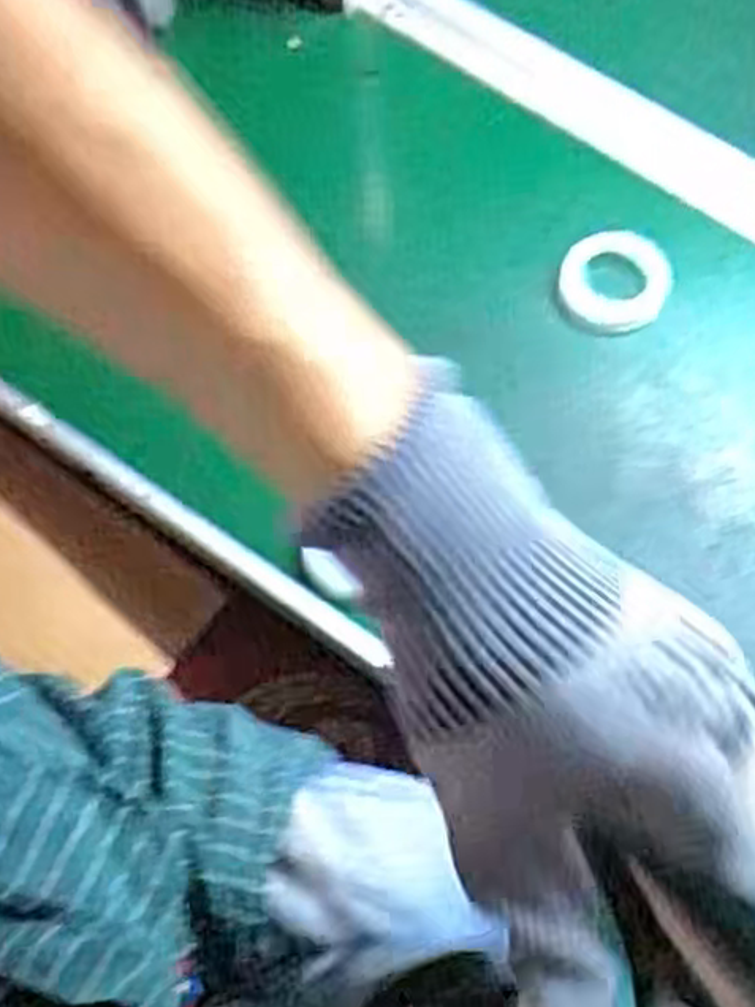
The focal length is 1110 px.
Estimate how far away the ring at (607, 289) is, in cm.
62.0
